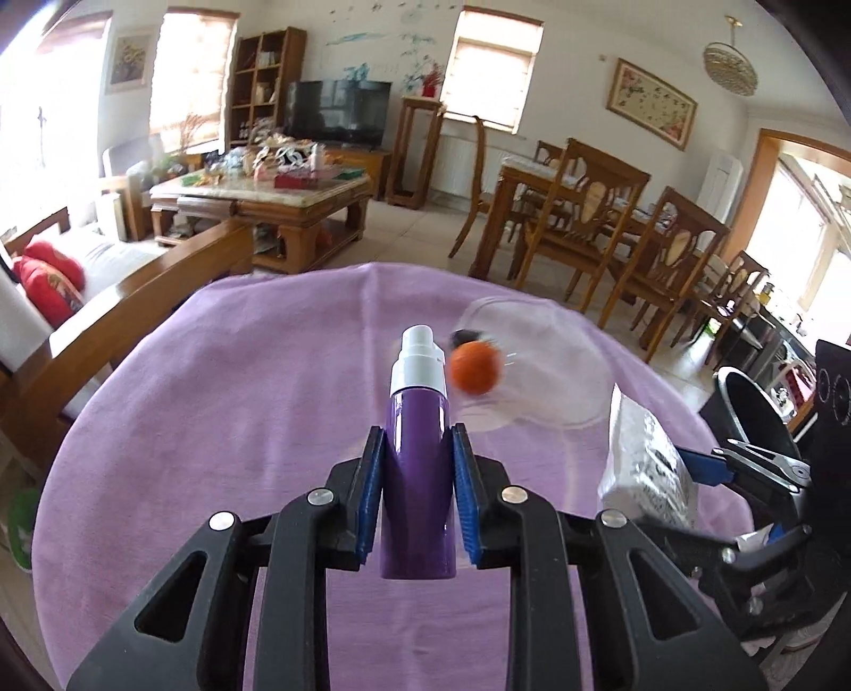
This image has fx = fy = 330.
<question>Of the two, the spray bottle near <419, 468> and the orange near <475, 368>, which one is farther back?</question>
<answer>The orange, I'd say.</answer>
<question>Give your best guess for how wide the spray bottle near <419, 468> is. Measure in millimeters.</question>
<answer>22 millimeters</answer>
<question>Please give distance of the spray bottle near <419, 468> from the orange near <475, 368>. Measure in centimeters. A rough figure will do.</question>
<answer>That's roughly 13 centimeters.</answer>
